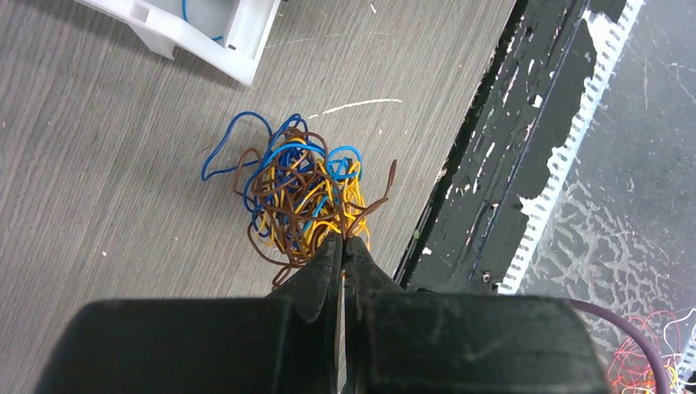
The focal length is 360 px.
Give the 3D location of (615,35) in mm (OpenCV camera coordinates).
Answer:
(268, -161, 353)

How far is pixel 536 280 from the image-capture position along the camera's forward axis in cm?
37.1

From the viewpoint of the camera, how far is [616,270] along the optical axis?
0.412 metres

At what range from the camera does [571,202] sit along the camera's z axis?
1.213ft

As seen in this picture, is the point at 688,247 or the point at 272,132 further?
the point at 688,247

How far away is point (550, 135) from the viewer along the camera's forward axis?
0.345 metres

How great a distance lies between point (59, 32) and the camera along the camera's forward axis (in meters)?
0.211

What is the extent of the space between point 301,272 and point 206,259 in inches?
7.32

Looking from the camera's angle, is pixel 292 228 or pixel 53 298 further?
pixel 53 298

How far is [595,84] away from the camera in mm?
355

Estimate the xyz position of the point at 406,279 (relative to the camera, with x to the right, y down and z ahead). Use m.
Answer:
(0.053, 0.075, 0.323)

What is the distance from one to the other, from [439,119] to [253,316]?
0.973ft

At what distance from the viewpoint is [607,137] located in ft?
1.220

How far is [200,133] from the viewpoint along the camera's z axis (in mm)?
246

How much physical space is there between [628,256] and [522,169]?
0.666ft

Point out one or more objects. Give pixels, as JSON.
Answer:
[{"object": "brown cable", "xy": [374, 206]}]

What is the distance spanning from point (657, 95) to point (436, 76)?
27.9cm
